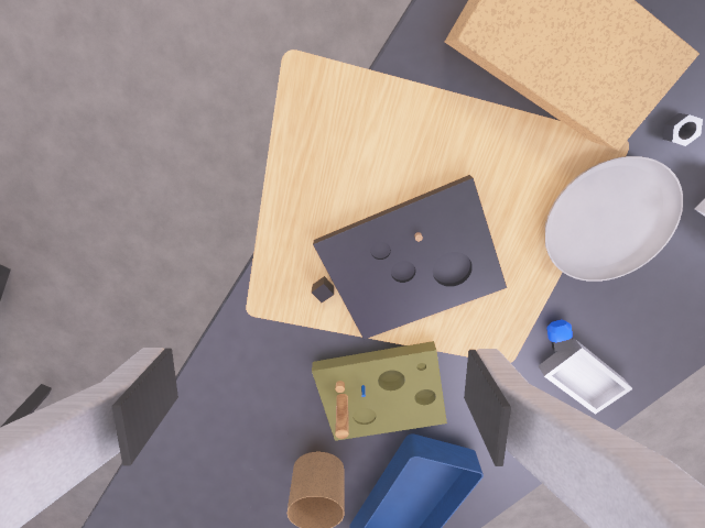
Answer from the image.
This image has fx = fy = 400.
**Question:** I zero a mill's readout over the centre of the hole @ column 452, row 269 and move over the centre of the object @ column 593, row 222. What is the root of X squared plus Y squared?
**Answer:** 17 centimeters

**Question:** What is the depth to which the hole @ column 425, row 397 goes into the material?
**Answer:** 1 centimeter

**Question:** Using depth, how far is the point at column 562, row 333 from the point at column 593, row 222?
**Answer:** 14 centimeters

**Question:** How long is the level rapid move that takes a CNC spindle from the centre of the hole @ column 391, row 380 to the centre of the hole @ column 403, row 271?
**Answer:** 16 centimeters

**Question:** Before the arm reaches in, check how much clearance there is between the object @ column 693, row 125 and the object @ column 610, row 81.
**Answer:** 5 centimeters

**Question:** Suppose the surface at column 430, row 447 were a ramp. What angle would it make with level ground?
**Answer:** 90 degrees

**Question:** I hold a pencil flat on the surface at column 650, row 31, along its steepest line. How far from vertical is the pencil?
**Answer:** 90 degrees

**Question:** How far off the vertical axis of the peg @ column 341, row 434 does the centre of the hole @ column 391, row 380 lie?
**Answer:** 7 centimeters

